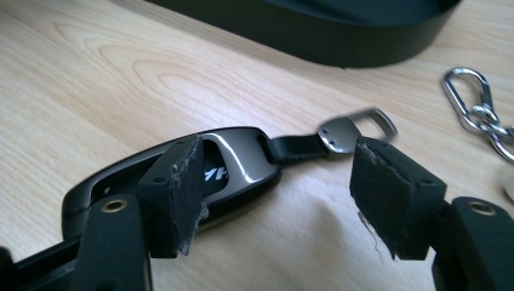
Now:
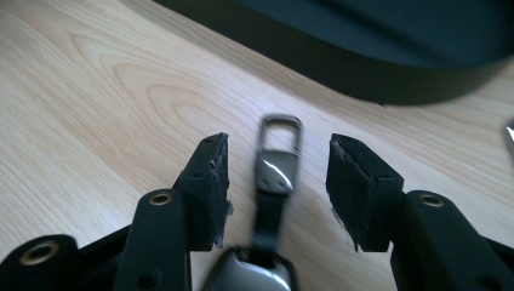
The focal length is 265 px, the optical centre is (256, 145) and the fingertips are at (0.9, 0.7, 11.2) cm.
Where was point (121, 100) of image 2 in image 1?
[108, 73]
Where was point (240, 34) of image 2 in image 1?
[217, 17]
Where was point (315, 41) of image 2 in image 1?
[283, 12]
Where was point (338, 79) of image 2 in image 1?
[305, 46]
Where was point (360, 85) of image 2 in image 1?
[324, 50]
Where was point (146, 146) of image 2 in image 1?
[133, 109]
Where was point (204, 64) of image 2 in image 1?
[184, 43]
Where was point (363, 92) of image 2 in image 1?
[327, 59]
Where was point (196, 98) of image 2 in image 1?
[180, 69]
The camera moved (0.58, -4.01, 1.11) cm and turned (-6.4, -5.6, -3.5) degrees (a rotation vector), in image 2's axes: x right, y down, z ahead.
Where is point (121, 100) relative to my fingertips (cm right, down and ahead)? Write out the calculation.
Match in image 1: (108, 73)
Lens distortion: small
Corrected for the turn = (108, 73) rotated by (6.4, 5.6, 3.5) degrees = (141, 36)
Parallax in y = 36 - 100 = -64 px
Pixels from centre = 36 - 145 = -109 px
Depth = (focal length * move down - pixels from centre * move ahead) / parallax = (265 * (-4.01) - (-109) * 1.11) / (-64) = (-1062.65 - (-120.99)) / (-64) = -941.66 / (-64) = 14.7 cm
Right of the camera = (x - centre x) * depth / focal length = (121 - 256) * 14.7 / 265 = -7.5 cm
Down from the camera = (y - centre y) * depth / focal length = (100 - 145) * 14.7 / 265 = -2.5 cm
Offset = (right, down, depth) - fingertips = (-7.5, -2.5, 14.7) - (0.9, 0.7, 11.2) = (-8.4, -3.2, 3.5) cm
Would the fingertips close on that exact spot? no
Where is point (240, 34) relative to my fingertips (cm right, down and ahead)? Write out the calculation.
Match in image 1: (217, 17)
Lens distortion: small
Corrected for the turn = (217, 17) rotated by (6.4, 5.6, 3.5) degrees = (251, -22)
Parallax in y = -22 - 34 = -56 px
Pixels from centre = -22 - 145 = -167 px
Depth = (focal length * move down - pixels from centre * move ahead) / parallax = (265 * (-4.01) - (-167) * 1.11) / (-56) = (-1062.65 - (-185.37)) / (-56) = -877.28 / (-56) = 15.7 cm
Right of the camera = (x - centre x) * depth / focal length = (240 - 256) * 15.7 / 265 = -0.9 cm
Down from the camera = (y - centre y) * depth / focal length = (34 - 145) * 15.7 / 265 = -6.6 cm
Offset = (right, down, depth) - fingertips = (-0.9, -6.6, 15.7) - (0.9, 0.7, 11.2) = (-1.8, -7.3, 4.5) cm
Would the fingertips close on that exact spot? no
